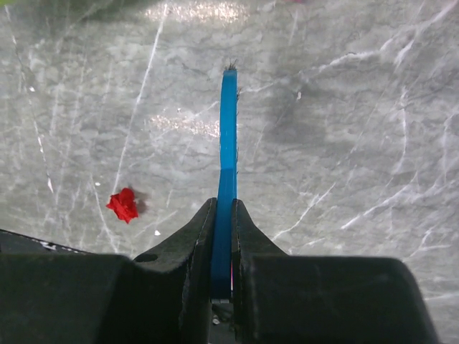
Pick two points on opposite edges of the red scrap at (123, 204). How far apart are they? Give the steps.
Real span ≈ 3.8 cm
Edge pixels: (117, 194), (132, 218)
Apparent span = √((132 - 117)² + (218 - 194)²) = 28 px
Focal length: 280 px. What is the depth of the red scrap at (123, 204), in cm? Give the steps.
Distance from the camera = focal length × real span / apparent span = 280 × 3.8 / 28 = 38.0 cm
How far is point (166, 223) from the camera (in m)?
0.384
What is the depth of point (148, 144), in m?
0.340
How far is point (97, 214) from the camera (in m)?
0.412
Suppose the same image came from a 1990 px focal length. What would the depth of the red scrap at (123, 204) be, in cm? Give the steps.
Distance from the camera = focal length × real span / apparent span = 1990 × 3.8 / 28 = 270.1 cm
